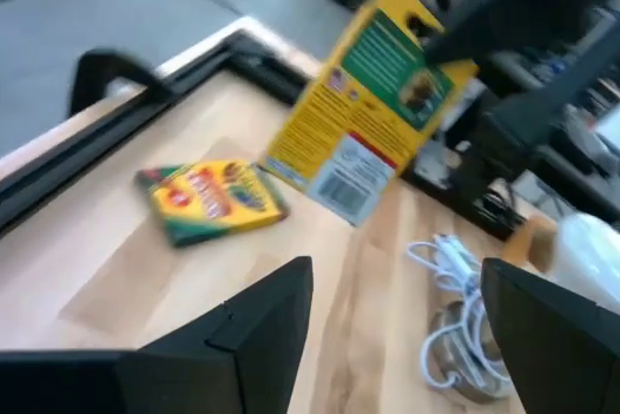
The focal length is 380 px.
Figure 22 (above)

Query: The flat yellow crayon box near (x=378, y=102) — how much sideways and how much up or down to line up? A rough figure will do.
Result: Slide 0 cm left and 4 cm up.
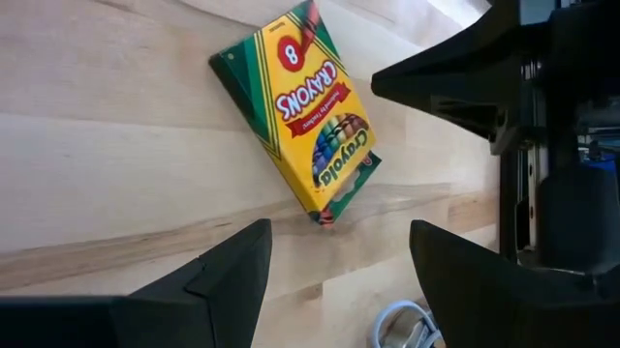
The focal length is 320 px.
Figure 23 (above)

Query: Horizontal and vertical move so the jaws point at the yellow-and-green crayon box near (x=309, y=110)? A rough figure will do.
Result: Shift it 1 cm left and 3 cm up.
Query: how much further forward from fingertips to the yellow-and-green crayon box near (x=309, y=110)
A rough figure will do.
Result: About 8 cm along the axis.
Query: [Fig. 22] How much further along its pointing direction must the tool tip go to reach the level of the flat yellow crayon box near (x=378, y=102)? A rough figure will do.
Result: Around 11 cm forward.
